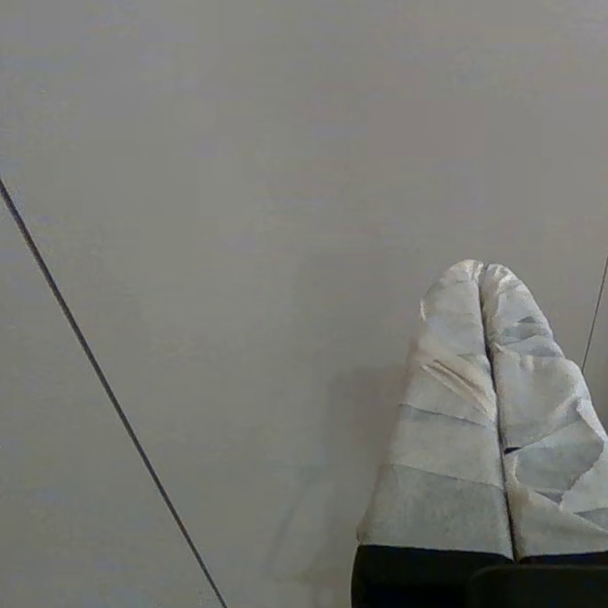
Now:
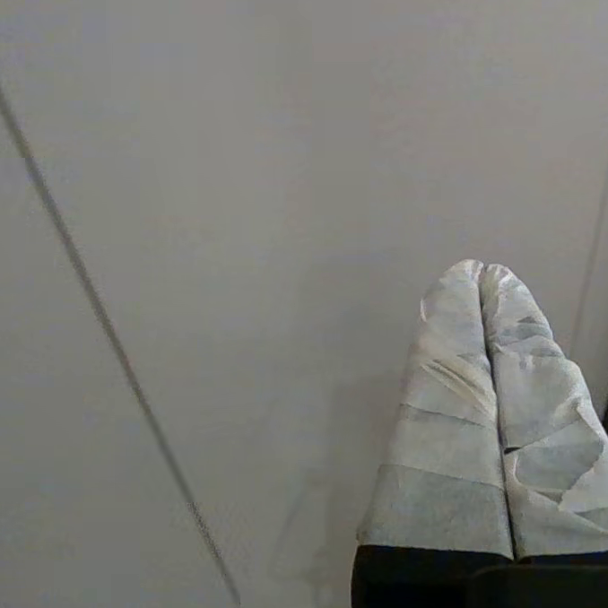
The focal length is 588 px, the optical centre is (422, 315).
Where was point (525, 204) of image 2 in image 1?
[539, 220]
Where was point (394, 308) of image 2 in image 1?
[402, 326]
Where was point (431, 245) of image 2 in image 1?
[441, 262]
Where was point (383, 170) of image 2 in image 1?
[392, 186]
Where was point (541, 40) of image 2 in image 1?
[557, 53]
